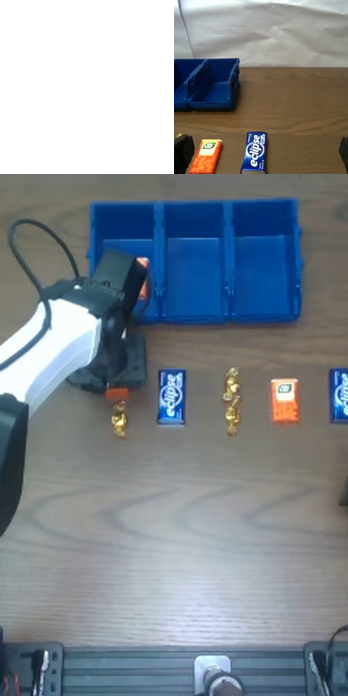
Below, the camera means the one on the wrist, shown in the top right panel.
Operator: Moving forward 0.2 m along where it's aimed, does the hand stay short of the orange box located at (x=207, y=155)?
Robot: no
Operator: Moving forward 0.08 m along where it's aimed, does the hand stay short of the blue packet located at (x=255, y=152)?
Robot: yes
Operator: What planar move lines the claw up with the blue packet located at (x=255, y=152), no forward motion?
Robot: left: 0.023 m / down: 0.142 m
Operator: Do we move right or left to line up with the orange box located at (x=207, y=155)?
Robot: left
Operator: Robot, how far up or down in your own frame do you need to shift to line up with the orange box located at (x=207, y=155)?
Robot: down: 0.150 m
